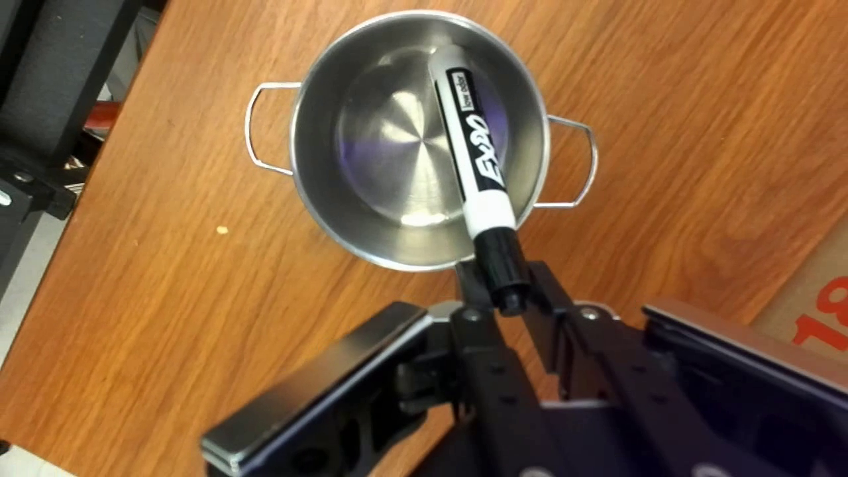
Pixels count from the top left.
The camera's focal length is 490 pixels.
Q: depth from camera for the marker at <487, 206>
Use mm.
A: 164 mm.
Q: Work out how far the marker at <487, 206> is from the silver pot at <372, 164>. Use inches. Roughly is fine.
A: 3 in.
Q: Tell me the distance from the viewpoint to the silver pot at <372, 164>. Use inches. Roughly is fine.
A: 9 in.
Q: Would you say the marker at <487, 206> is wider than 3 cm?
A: No.
